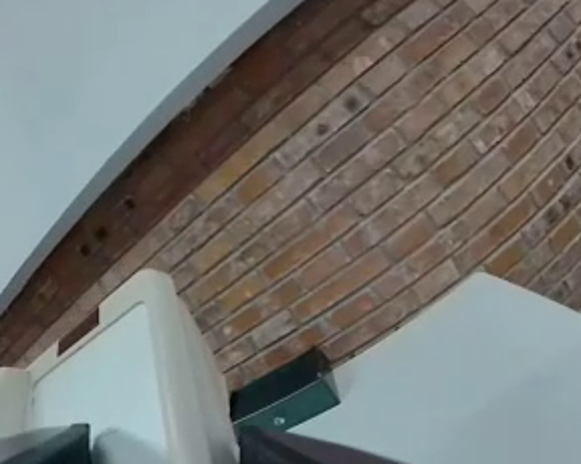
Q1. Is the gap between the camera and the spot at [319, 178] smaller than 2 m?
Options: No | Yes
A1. Yes

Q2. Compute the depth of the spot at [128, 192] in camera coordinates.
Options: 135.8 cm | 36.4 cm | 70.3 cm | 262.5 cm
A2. 70.3 cm

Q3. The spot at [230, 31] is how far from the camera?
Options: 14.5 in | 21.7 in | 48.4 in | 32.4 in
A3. 21.7 in

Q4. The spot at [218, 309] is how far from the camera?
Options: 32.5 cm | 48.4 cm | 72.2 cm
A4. 72.2 cm

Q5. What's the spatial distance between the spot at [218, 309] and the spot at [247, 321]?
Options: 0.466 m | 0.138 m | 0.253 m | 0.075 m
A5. 0.075 m

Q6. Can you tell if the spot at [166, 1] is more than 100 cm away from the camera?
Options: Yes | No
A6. No

